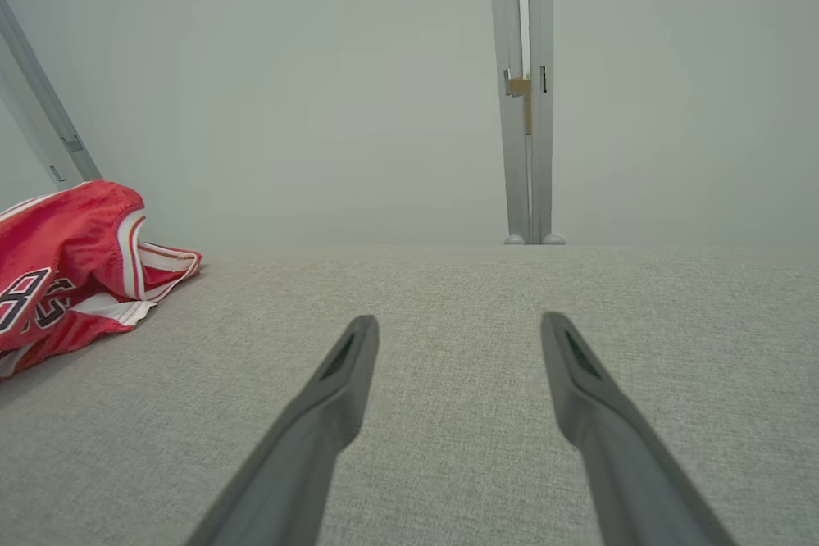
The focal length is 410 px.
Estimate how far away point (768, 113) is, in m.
0.511
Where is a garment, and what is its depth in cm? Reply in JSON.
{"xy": [48, 281], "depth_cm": 31.9}
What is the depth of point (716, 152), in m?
0.553
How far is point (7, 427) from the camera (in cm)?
28.4
